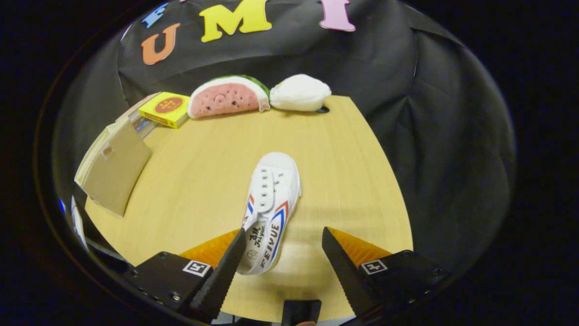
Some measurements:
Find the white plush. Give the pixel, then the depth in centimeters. (299, 93), 39.9 centimeters
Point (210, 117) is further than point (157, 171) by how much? Approximately 17.8 centimeters
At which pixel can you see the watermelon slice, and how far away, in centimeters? (227, 97), 41.2 centimeters
